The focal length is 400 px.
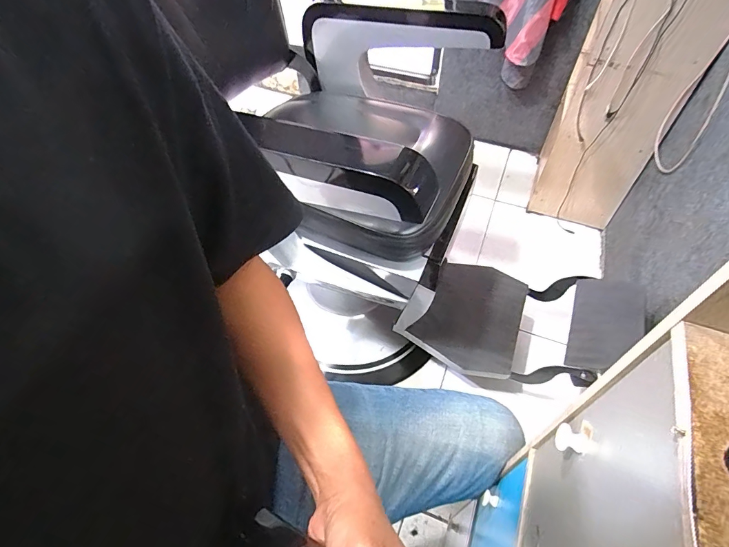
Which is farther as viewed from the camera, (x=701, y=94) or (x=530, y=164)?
(x=530, y=164)

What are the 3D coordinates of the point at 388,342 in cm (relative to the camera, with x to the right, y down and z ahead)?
(7.0, 20.4, 118.2)

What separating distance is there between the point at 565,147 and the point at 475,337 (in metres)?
0.740

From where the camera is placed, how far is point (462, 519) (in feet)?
2.716

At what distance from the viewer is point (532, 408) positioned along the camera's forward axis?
3.663ft

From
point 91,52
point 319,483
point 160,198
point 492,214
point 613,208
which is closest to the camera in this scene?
point 91,52

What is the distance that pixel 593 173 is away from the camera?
141.7 centimetres

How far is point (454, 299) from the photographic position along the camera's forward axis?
114.2cm

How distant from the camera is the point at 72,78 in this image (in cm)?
18.3

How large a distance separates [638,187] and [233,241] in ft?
4.648

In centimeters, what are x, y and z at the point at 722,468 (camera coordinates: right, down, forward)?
(18.2, 10.0, 20.4)

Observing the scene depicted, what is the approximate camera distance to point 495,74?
1.596 meters

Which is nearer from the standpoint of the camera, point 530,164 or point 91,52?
point 91,52

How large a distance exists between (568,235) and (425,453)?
1.247 meters

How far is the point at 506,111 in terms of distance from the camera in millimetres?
1734

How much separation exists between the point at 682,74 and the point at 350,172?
109.3 centimetres

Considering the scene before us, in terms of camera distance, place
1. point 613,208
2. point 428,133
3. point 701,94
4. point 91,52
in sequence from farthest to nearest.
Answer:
point 613,208 > point 701,94 > point 428,133 > point 91,52

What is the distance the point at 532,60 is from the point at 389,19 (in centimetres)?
68.9

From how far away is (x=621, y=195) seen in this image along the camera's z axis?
1.388 m

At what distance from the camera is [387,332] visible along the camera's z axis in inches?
46.17

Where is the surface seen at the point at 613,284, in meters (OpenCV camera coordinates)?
(0.621, 0.027, 0.999)

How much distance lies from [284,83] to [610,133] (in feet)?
4.897

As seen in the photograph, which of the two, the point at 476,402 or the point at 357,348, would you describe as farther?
the point at 357,348
